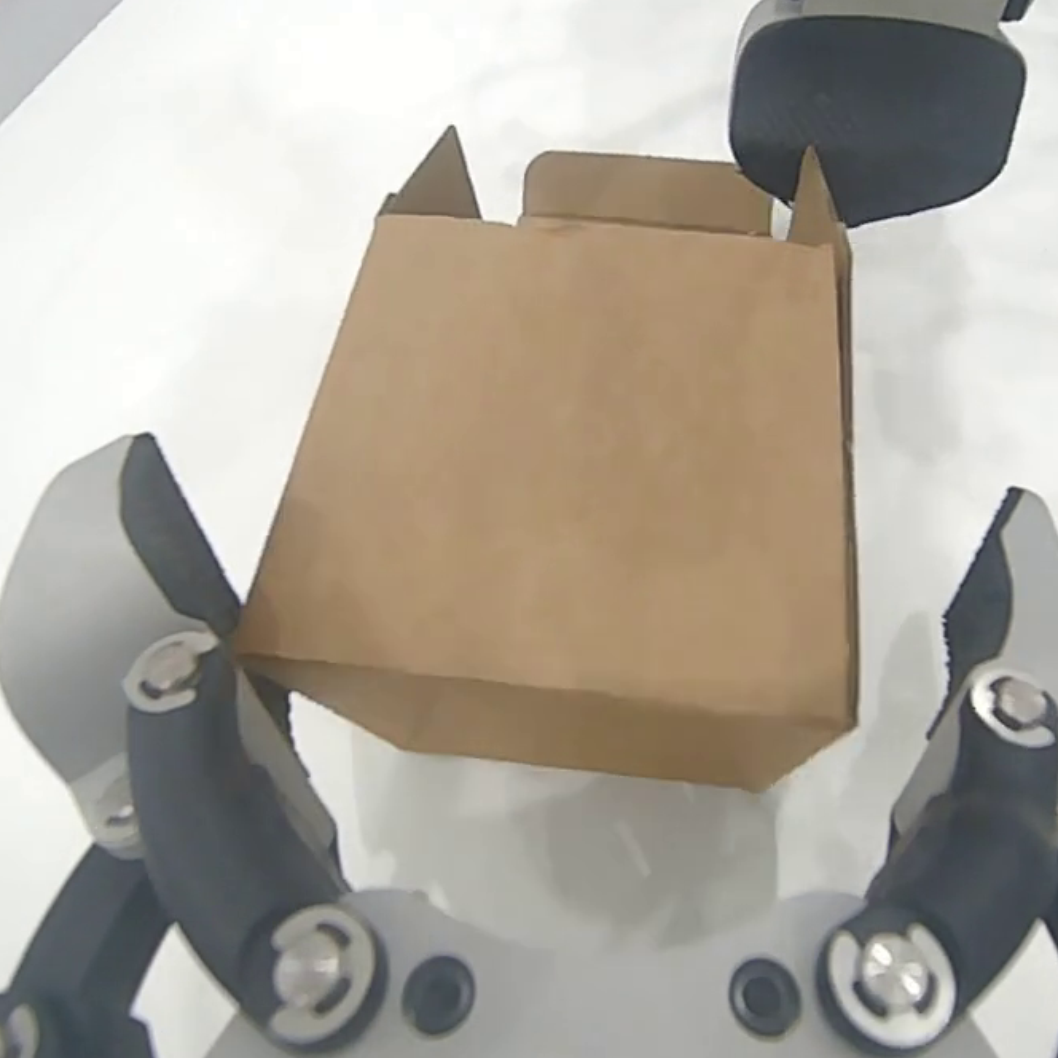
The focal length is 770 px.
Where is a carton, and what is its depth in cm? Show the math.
Location: (595, 324)
Endpoints: (306, 420), (850, 482)
Span in the image = sqrt((850 - 306)^2 + (482 - 420)^2) = 548 px
Real span ≈ 8.1 cm
Distance = focal length * real span / span in the image = 770 * 8.1 / 548 = 11.4 cm
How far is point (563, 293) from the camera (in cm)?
12.2
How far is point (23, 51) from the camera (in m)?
1.482
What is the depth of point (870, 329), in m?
0.223
